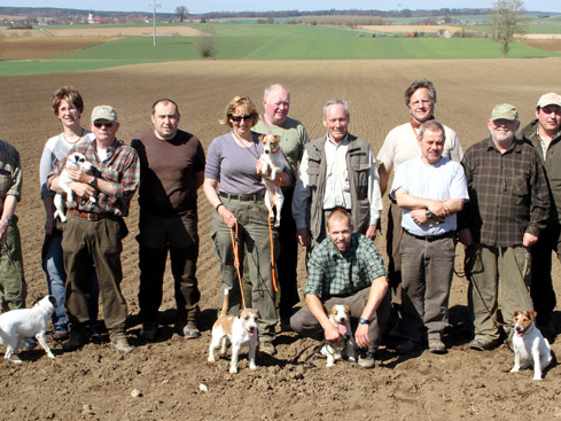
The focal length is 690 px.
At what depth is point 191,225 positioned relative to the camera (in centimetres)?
607

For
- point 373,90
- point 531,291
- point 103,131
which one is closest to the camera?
point 103,131

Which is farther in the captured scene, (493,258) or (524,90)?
(524,90)

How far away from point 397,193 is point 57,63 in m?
63.1

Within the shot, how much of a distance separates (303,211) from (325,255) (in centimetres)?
58

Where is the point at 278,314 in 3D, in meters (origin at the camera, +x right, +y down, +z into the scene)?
(-0.02, 1.01, 6.63)

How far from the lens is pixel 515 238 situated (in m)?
5.86

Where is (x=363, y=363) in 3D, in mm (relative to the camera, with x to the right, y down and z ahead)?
(682, 1260, 5691)

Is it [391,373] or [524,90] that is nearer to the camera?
[391,373]

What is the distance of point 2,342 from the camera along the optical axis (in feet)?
18.0

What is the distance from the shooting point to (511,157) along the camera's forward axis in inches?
226

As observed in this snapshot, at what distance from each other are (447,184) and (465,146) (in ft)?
40.0

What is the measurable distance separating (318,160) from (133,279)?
10.2 ft

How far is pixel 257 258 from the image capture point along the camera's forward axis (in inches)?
236

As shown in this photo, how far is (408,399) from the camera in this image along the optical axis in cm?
516

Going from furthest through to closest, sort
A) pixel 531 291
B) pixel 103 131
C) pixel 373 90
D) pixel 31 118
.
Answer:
pixel 373 90 > pixel 31 118 > pixel 531 291 > pixel 103 131

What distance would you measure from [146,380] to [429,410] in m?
2.19

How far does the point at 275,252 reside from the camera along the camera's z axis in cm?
601

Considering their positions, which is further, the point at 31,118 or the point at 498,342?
the point at 31,118

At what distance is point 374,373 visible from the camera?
562 centimetres

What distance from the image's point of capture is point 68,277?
5.85m

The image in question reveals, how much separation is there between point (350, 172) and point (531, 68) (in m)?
53.9

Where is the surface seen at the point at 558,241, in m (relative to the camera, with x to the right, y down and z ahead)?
(2.45, 0.27, 6.11)
